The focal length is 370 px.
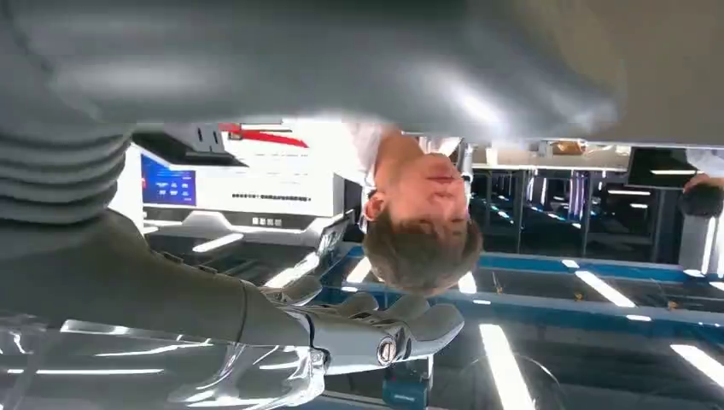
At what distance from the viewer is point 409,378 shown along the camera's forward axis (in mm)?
2048

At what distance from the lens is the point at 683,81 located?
253mm

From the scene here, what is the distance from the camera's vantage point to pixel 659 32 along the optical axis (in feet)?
0.85

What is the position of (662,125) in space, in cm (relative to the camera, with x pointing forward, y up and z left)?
(24.9, 5.6, -20.4)

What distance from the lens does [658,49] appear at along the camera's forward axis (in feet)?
0.85

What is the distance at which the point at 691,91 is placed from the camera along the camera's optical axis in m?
0.25

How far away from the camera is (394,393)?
201.4 cm

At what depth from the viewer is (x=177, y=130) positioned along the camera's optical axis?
124.3 cm

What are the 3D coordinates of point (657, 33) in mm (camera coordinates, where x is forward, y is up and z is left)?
(260, 124, -210)

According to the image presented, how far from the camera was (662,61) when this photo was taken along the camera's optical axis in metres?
0.26

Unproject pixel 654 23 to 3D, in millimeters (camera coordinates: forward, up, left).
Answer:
(262, 132, -209)

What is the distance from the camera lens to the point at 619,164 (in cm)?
239.7
